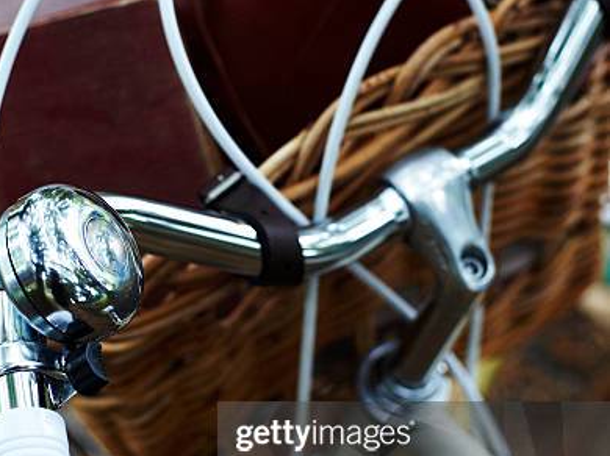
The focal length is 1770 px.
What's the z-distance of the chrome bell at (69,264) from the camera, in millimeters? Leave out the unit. 637
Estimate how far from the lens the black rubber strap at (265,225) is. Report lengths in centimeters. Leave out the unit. 75.5
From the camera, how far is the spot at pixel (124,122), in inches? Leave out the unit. 33.5
